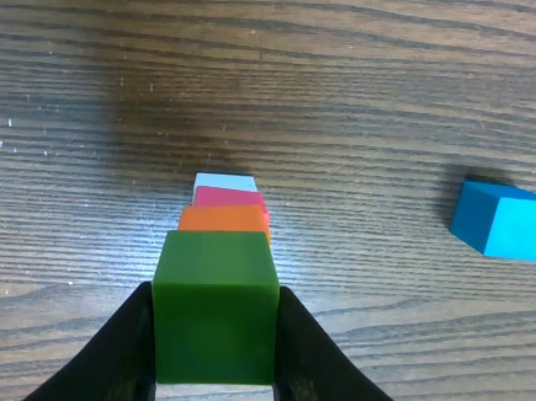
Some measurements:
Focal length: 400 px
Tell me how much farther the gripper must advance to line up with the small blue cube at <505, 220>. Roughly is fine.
Still 0.07m.
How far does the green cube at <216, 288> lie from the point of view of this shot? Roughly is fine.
Somewhere near 0.08m.
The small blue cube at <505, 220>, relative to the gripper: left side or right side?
Right, no doubt.
